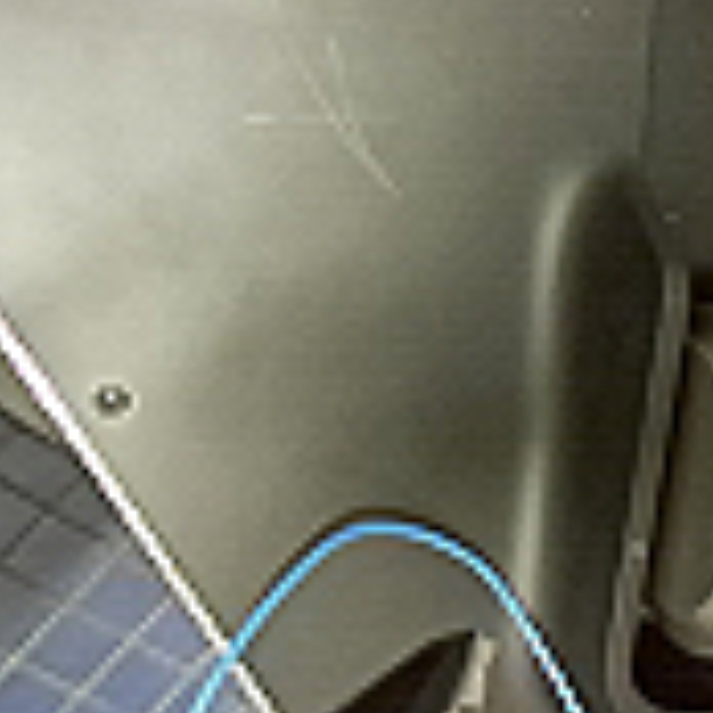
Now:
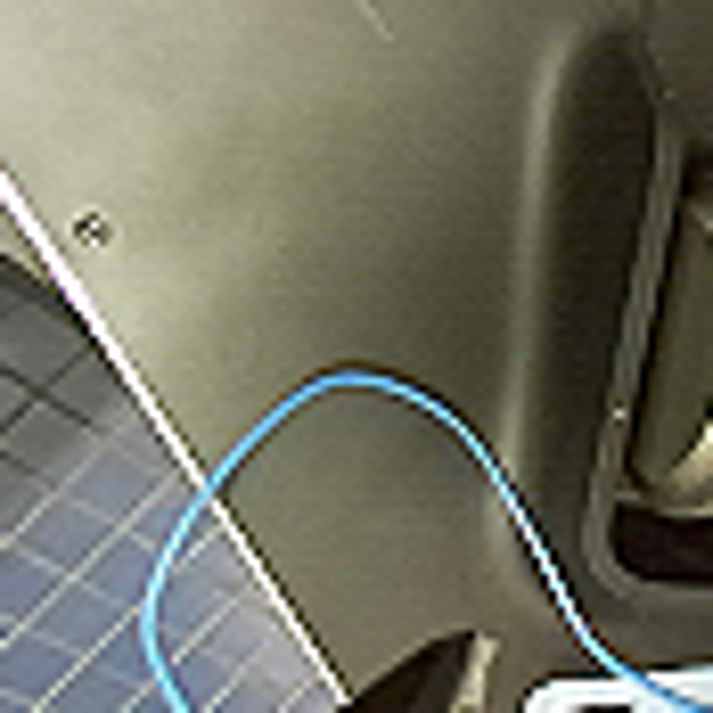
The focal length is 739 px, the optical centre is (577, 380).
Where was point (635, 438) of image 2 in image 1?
[652, 572]
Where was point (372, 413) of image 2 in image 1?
[390, 559]
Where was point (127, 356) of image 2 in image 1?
[143, 519]
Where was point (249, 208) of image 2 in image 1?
[265, 368]
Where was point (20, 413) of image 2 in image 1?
[29, 529]
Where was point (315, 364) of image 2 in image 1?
[333, 513]
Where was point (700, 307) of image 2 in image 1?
out of view
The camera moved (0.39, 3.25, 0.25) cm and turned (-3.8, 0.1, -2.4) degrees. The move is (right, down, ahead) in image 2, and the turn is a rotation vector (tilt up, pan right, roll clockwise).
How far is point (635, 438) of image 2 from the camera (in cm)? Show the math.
In image 1: (652, 572)
Lens distortion: small
With the camera's turn undone = (652, 572) rotated by (3.8, -0.1, 2.4) degrees = (643, 523)
Parallax in y = 523 - 438 = 85 px
Pixels from centre = 523 - 380 = 143 px
Depth = (focal length * move down - pixels from centre * move ahead) / parallax = (739 * 3.25 - 143 * 0.25) / 85 = (2401.75 - 35.75) / 85 = 2366 / 85 = 27.8 cm
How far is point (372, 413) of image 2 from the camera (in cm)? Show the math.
In image 1: (390, 559)
Lens distortion: small
With the camera's turn undone = (390, 559) rotated by (3.8, -0.1, 2.4) degrees = (385, 500)
Parallax in y = 500 - 413 = 87 px
Pixels from centre = 500 - 380 = 120 px
Depth = (focal length * move down - pixels from centre * move ahead) / parallax = (739 * 3.25 - 120 * 0.25) / 87 = (2401.75 - 30) / 87 = 2371.75 / 87 = 27.3 cm
